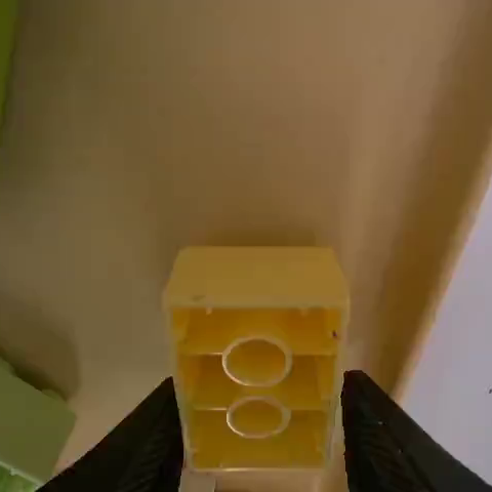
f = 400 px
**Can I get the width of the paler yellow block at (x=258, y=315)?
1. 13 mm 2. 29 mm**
2

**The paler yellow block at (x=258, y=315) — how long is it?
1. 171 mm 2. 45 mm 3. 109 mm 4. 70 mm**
2

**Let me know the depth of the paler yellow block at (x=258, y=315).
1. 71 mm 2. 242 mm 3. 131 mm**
1

